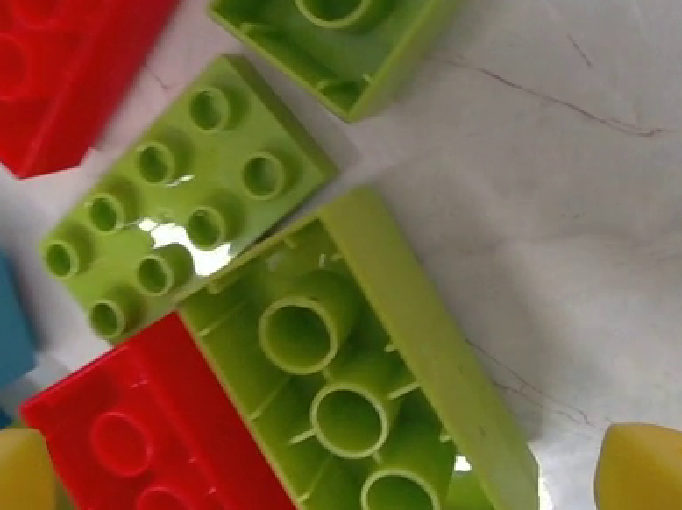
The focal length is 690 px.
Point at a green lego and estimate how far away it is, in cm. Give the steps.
Pixel: (328, 337)
Edge pixels: (279, 476), (475, 357)
Size in the image = √((475 − 279)² + (476 − 357)²) = 229 px
Real size ≈ 4.2 cm
Depth = focal length × real size / size in the image = 690 × 4.2 / 229 = 12.7 cm
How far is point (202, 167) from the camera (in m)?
0.136
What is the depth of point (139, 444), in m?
0.128
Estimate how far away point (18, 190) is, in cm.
16.3
